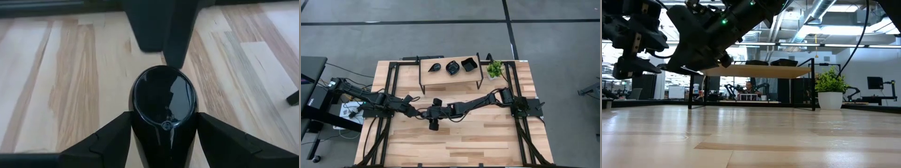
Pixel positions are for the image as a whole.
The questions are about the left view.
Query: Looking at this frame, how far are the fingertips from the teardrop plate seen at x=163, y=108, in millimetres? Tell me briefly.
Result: Right now, the teardrop plate seen at x=163, y=108 is 12 millimetres from the gripper tips.
